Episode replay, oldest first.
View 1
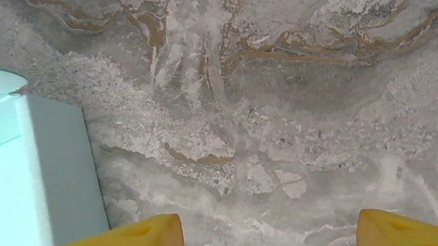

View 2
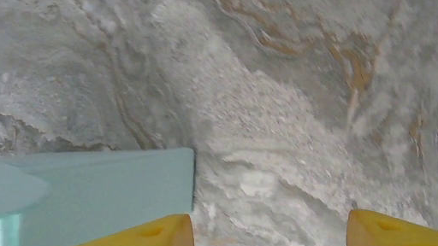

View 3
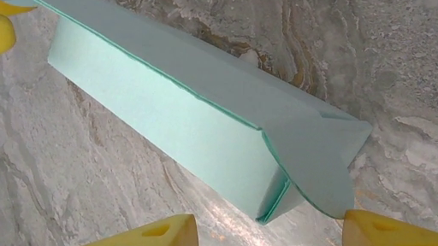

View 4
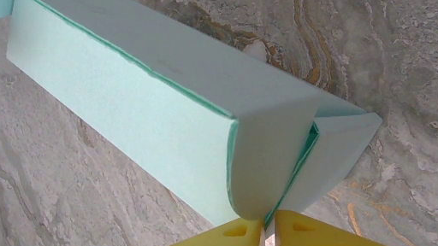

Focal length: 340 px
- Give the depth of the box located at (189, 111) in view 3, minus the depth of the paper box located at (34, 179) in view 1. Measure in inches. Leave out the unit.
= -0.9
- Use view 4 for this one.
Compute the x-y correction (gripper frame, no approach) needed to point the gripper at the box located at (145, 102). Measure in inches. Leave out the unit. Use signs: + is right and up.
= (-1.5, +1.1)
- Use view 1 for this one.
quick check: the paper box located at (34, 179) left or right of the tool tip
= left
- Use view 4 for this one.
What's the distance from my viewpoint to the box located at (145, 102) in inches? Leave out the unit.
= 4.1
